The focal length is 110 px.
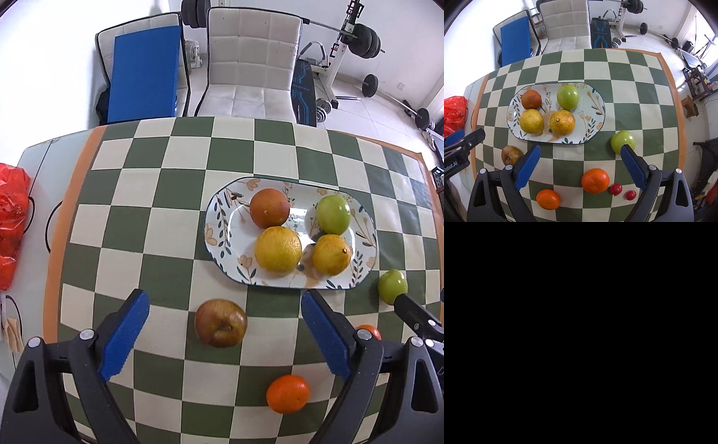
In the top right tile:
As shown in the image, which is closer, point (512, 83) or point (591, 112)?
point (591, 112)

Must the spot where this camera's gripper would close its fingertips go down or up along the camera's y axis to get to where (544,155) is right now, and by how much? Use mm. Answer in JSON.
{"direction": "down", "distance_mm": 66}

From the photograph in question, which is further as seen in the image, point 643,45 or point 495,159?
point 643,45

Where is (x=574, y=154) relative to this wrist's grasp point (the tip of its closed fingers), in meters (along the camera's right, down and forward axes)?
(-0.014, 0.059, 0.118)

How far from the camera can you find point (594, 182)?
18.5 centimetres

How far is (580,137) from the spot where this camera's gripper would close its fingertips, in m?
0.111

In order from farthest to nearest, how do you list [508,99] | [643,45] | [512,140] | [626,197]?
[643,45], [508,99], [512,140], [626,197]

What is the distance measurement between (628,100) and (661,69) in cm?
22.6

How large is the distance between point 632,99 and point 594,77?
126 millimetres

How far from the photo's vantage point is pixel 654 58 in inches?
12.01

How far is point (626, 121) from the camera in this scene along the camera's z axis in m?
0.257

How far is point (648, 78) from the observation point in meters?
0.284

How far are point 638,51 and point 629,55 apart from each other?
0.066m

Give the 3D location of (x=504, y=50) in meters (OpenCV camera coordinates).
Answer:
(-0.654, -0.572, 0.600)

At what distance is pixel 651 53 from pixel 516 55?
917 mm

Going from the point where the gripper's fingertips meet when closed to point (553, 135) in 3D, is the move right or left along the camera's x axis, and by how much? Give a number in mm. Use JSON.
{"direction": "left", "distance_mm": 65}

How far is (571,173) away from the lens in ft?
0.774

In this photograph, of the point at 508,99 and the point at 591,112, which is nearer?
the point at 591,112

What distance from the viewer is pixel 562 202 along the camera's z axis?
8.42 inches

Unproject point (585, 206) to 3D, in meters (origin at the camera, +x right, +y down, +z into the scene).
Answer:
(0.014, 0.246, 0.207)

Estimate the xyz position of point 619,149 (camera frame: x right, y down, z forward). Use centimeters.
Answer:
(8.5, 7.3, 20.8)

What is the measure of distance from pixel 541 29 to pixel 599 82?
6.025 ft

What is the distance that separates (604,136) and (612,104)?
0.087m

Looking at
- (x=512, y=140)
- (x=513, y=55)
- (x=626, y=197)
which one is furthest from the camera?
(x=513, y=55)

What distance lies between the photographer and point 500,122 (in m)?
0.285

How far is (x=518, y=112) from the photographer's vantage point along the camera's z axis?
0.276 metres

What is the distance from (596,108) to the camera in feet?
0.835
